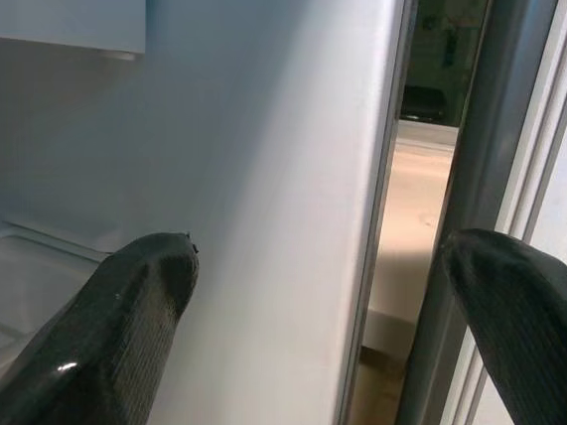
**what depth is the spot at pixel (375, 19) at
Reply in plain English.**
Depth: 15 cm.

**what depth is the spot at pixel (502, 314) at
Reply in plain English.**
Depth: 8 cm.

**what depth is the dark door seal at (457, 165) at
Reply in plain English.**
Depth: 16 cm.

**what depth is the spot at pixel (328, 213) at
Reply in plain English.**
Depth: 18 cm.

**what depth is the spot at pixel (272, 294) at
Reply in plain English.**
Depth: 21 cm.

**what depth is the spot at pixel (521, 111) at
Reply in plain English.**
Depth: 14 cm.

